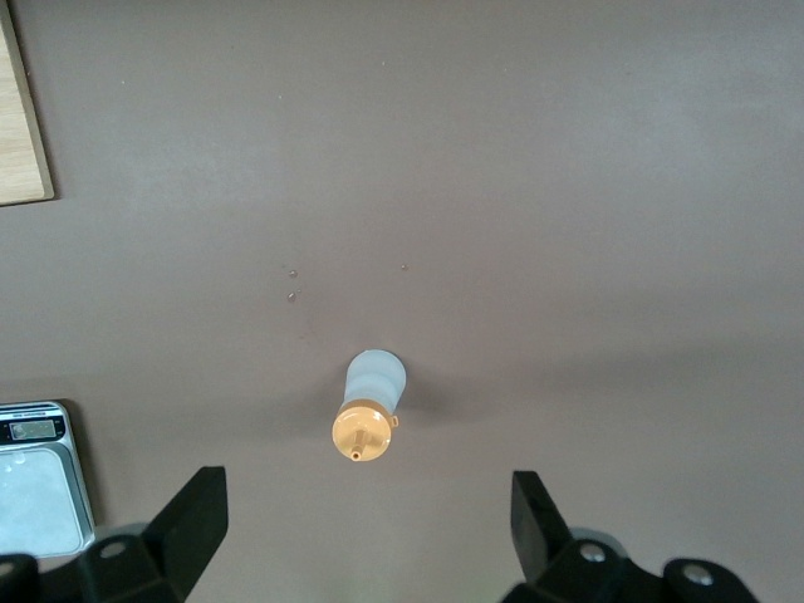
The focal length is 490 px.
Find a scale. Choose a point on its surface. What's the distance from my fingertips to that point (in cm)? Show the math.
Where the fingertips would meet: at (373, 480), depth ~ 16.4 cm
Scale: at (45, 515), depth ~ 59.7 cm
Forward = object depth - fingertip depth = 59.7 - 16.4 = 43.3 cm
Right of the fingertips ~ -43.4 cm
Down from the fingertips ~ 20.3 cm
Straight-line distance = sqrt(forward**2 + right**2 + down**2) = sqrt(43.3**2 + (-43.4)**2 + 20.3**2) = 64.6 cm
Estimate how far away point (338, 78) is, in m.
0.526
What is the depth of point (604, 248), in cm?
55.2
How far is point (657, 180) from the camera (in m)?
0.536
